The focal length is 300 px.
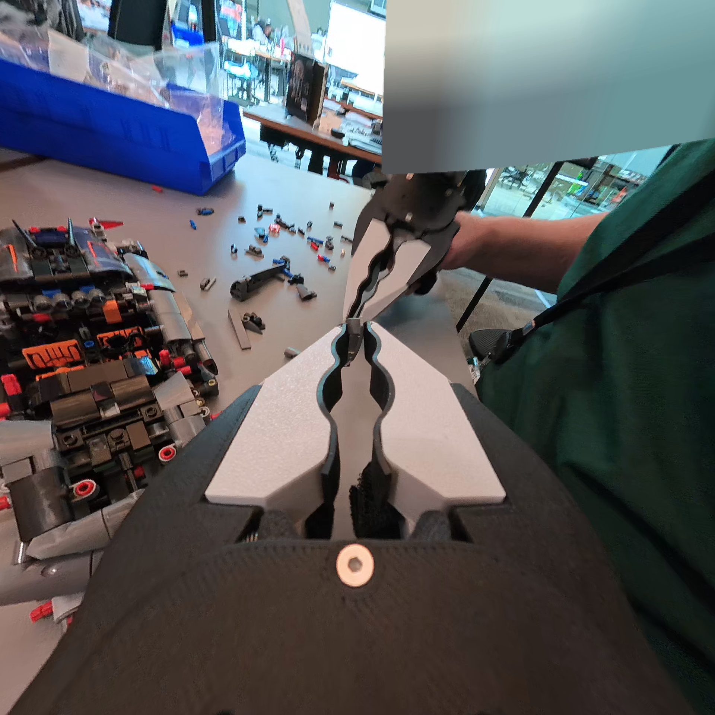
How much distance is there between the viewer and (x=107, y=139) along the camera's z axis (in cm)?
40.1

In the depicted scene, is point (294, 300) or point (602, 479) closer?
point (602, 479)

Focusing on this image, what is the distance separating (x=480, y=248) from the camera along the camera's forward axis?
34.3 cm

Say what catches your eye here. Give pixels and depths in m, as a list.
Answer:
- blue bin [116, 127]: 0.392 m
- counter [309, 186]: 0.633 m
- big model [89, 356]: 0.178 m

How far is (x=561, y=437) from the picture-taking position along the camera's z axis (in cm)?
20.8

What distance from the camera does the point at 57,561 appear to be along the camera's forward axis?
0.12 meters

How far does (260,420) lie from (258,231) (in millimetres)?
392

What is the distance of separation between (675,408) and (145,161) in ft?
2.03

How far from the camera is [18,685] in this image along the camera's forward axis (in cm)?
11.2

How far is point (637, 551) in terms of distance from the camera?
0.536 feet

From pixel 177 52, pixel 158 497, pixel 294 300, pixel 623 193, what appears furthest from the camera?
pixel 623 193

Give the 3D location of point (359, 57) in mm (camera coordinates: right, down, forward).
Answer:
(36, -4478, 4484)

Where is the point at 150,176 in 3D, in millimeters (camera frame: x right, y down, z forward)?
(-302, -264, 437)

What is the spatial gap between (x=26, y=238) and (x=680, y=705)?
32.3cm

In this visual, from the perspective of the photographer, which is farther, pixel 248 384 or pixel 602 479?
pixel 248 384

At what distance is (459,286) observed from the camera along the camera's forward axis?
7.366 feet

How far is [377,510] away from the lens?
7.07 inches

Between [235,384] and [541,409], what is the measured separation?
237mm
